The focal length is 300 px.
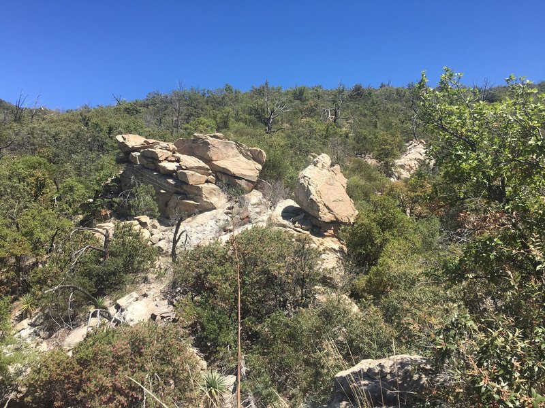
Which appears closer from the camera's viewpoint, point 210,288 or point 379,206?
point 210,288

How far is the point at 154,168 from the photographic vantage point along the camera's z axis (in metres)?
19.8

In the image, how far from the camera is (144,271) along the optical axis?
44.9 feet

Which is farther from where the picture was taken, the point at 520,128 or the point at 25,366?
the point at 25,366

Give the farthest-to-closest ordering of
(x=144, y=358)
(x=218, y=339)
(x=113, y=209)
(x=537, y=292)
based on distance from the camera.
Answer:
(x=113, y=209), (x=218, y=339), (x=144, y=358), (x=537, y=292)

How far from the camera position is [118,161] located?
2081 cm

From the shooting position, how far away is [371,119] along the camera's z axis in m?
42.2

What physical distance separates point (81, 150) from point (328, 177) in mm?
21511

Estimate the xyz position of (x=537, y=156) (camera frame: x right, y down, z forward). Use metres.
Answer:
(3.28, -0.59, 3.76)

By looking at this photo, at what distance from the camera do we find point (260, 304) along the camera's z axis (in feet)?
34.0

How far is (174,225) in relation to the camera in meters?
19.0

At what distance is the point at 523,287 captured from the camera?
371 cm

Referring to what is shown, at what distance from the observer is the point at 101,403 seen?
637cm

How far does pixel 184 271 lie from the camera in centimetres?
1141

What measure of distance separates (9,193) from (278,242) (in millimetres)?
14503

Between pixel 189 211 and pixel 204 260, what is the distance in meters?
8.39

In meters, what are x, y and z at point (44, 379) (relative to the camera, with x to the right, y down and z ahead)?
(-5.39, 4.15, 7.19)

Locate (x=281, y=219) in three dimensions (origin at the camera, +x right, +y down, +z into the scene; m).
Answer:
(0.49, 0.82, 16.16)

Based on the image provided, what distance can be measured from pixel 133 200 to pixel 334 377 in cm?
1649

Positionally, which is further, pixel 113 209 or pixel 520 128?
pixel 113 209

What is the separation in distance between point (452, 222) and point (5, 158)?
93.3 ft

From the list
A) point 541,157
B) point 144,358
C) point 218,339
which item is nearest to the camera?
point 541,157

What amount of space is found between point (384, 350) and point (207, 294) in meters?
5.97
